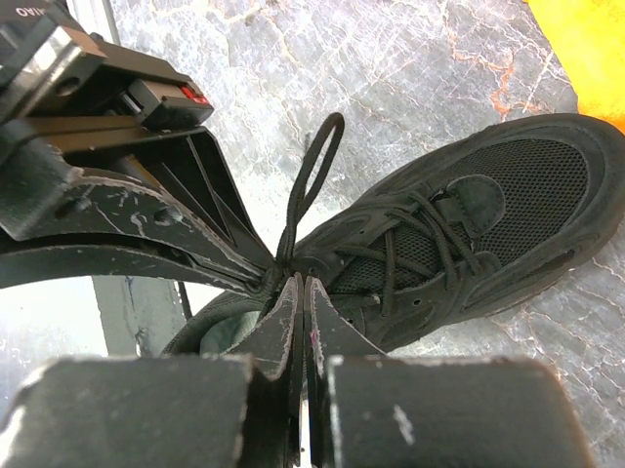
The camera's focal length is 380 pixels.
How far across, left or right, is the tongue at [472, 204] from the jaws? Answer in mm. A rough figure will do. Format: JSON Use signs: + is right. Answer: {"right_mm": 77}
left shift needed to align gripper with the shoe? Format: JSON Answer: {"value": false}
